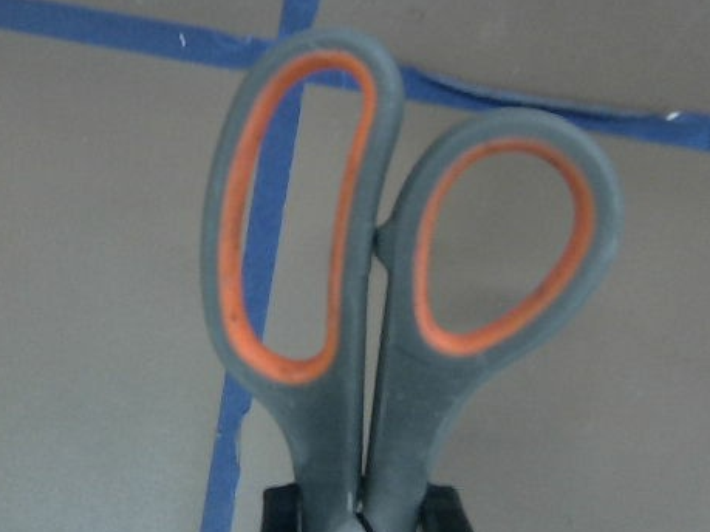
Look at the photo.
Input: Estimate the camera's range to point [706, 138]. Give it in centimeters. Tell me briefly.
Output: Looking through the camera, point [706, 138] is about 20.7cm away.
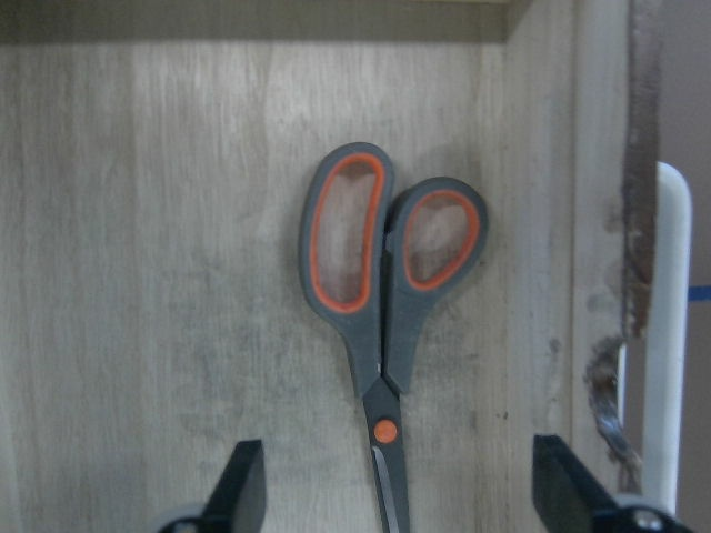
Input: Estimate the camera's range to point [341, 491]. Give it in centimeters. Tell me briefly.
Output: Looking through the camera, point [341, 491] is about 22.6cm away.
